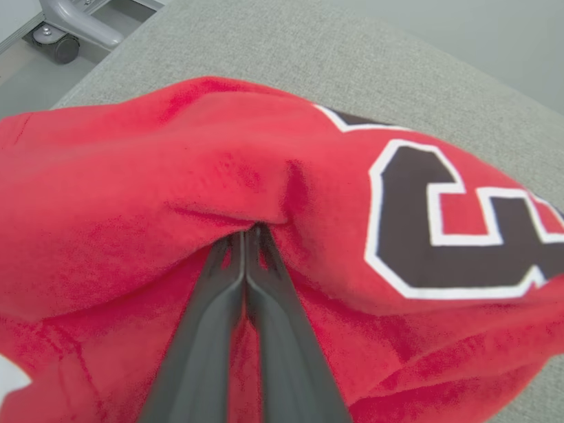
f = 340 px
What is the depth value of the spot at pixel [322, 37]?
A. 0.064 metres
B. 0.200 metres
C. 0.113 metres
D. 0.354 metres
B.
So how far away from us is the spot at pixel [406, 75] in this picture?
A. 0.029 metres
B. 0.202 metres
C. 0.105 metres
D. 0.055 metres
B.
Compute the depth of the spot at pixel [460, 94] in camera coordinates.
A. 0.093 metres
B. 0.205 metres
B.
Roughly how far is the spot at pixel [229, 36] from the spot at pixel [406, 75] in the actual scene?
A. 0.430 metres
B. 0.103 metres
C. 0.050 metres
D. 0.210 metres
B.
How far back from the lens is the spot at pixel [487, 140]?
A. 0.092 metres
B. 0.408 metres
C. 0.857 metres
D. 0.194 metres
D.
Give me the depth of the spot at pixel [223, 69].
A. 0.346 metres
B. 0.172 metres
B.
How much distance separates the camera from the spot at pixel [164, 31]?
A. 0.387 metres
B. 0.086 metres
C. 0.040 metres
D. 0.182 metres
D.
